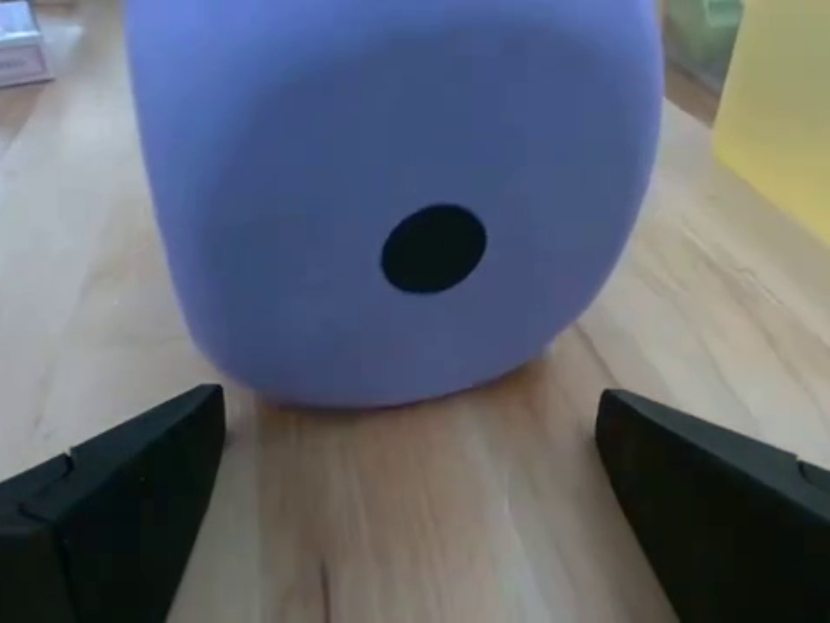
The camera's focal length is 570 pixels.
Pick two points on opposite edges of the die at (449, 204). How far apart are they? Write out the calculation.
Actual size ≈ 7.0 cm
Endpoints: (154, 204), (640, 204)
Size in the image = 640 − 154 = 486 px
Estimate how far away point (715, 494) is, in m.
0.08
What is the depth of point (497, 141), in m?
0.07
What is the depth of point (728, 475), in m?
0.07
